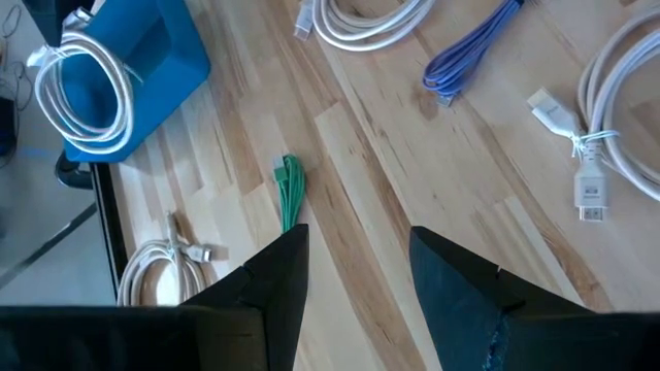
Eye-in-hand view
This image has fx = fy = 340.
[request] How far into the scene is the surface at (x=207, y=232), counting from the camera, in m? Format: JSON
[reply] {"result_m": 0.430}
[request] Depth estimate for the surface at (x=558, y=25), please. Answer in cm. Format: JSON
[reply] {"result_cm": 26.9}
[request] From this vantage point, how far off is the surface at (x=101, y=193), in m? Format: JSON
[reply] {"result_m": 0.527}
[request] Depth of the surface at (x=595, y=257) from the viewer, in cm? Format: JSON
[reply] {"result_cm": 24.0}
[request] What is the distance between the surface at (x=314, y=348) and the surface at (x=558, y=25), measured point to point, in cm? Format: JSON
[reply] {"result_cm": 36.7}
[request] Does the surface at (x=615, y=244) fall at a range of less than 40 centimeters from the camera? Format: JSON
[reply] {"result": true}
